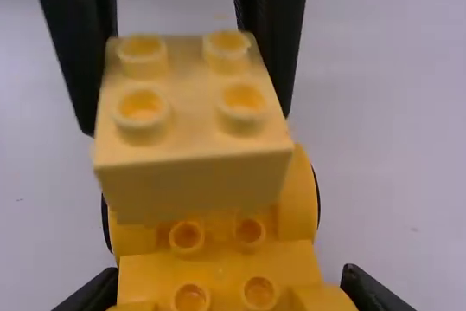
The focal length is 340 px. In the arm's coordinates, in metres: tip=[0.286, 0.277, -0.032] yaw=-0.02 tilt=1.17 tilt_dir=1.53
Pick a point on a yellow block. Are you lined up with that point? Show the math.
Yellow block: pixel (194, 139)
Where the gripper would land, going straight down: (230, 286)
Gap right in the image ≈ -0.007 m
Gap up in the image ≈ 0.004 m
Image right, in the arm's axes = (cos(yaw), sin(yaw)) = (cos(-0.02), sin(-0.02)) = (1.000, -0.020)
Image up, in the arm's axes = (-sin(yaw), cos(yaw)) = (0.020, 1.000)
Move = gap right × image right + gap up × image up = -0.007 × (1.000, -0.020) + 0.004 × (0.020, 1.000) = (-0.007, 0.004) m
Target = tip + move = (0.286, 0.277) + (-0.007, 0.004) = (0.279, 0.281) m
Distance to move = √((-0.007)² + 0.004²) = 0.008 m
Lined up (within 0.02 m)? 0.008 < 0.02, so yes
